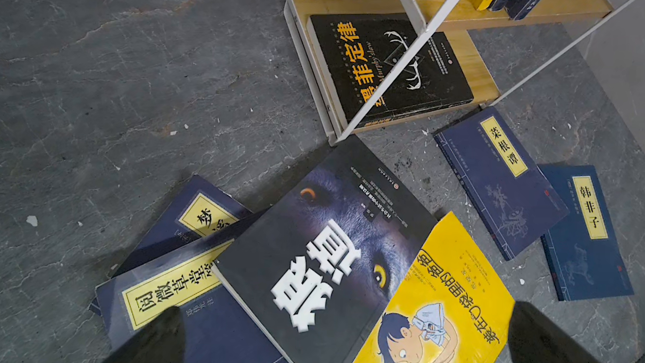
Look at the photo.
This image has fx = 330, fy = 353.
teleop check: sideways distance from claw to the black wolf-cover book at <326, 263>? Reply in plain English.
1.8 centimetres to the left, approximately.
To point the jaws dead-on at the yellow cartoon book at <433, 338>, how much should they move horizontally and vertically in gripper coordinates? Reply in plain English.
Move 9.2 centimetres to the right and 23.9 centimetres down.
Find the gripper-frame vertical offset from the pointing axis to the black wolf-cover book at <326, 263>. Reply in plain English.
Go 15.2 centimetres down.
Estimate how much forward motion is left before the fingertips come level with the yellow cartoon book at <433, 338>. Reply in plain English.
Approx. 15.7 centimetres.
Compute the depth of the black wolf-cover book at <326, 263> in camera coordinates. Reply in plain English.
Roughly 31.6 centimetres.
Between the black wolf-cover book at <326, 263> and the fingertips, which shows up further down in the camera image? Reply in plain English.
In the camera image, the fingertips appear further down.
